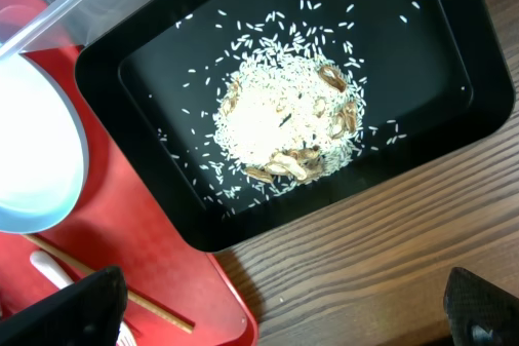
Fingertips to the chopstick at x=34, y=238, what's the distance, in cm?
36.5 centimeters
State the gripper-frame displacement from the fingertips to the black tray at x=439, y=87. Report lengths in cm.
right: 11.7 centimeters / up: 1.6 centimeters / forward: 18.3 centimeters
If the end effector travels 10 centimeters straight along where it's pointed, does it stop short of the red tray at x=118, y=232? Yes or no?
yes
